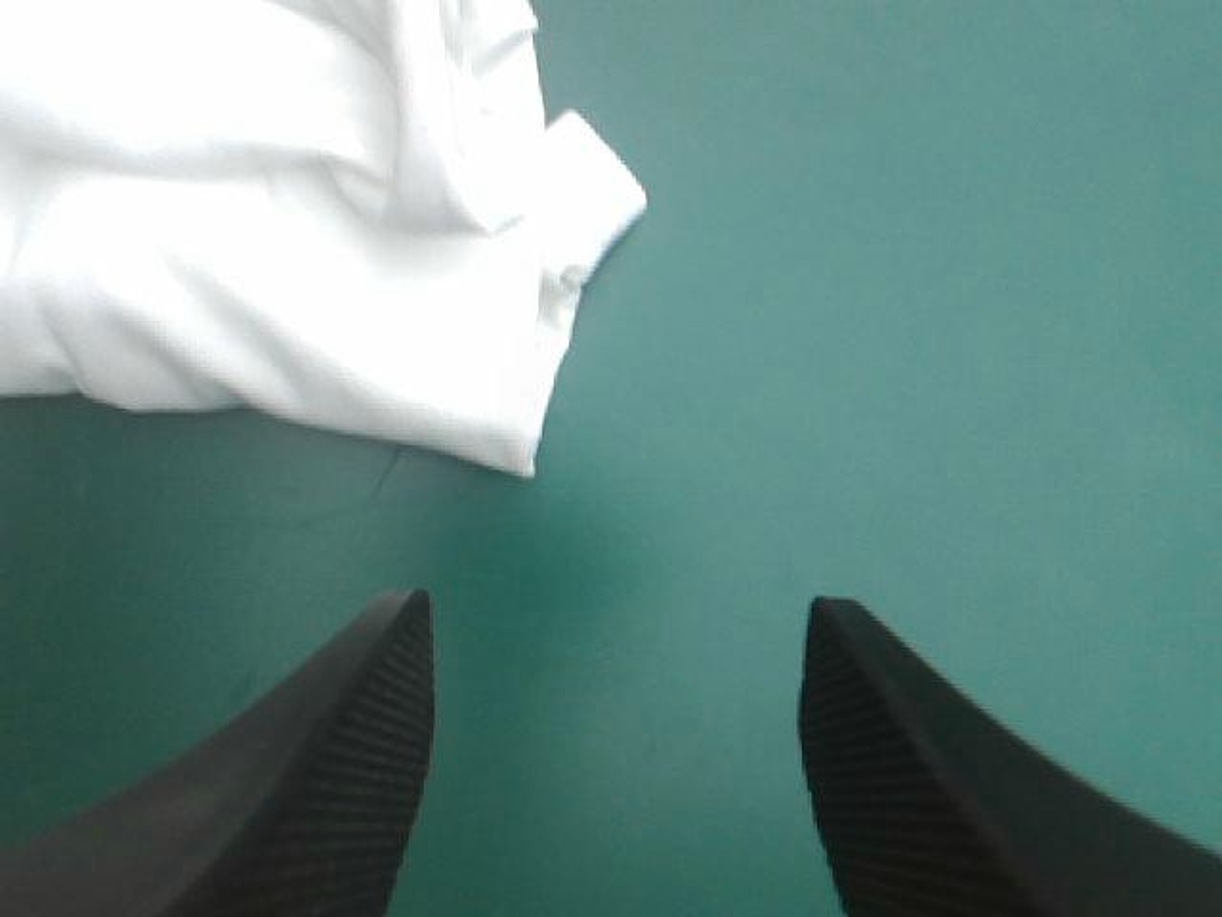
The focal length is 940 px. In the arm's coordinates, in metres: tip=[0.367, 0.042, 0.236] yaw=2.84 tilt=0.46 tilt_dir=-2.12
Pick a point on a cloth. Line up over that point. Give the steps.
Cloth: pixel (312, 211)
Going straight down, the gripper lands at: (546, 564)
Error right in the picture ~ -0.064 m
Error up in the picture ~ 0.090 m
Picture right, in the arm's axes = (cos(yaw), sin(yaw)) = (cos(2.84), sin(2.84)) = (-0.955, 0.297)
Picture up, in the arm's axes = (-sin(yaw), cos(yaw)) = (-0.297, -0.955)
Move = error right * picture right + error up * picture up = -0.064 * (-0.955, 0.297) + 0.090 * (-0.297, -0.955) = (0.034, -0.105) m
Target = tip + move = (0.367, 0.042) + (0.034, -0.105) = (0.401, -0.063) m
Length of the move = sqrt(0.034**2 + (-0.105)**2) = 0.110 m
Already lined up (within 0.02 m)? 0.110 >= 0.02, so no
